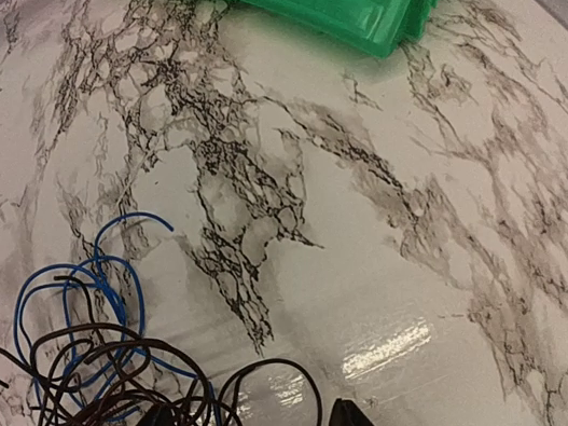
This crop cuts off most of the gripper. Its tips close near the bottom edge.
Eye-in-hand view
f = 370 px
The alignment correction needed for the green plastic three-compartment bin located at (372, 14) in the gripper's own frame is 6.6 centimeters to the right and 12.0 centimeters up.
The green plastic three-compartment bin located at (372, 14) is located 19.9 centimeters from the end effector's fingertips.
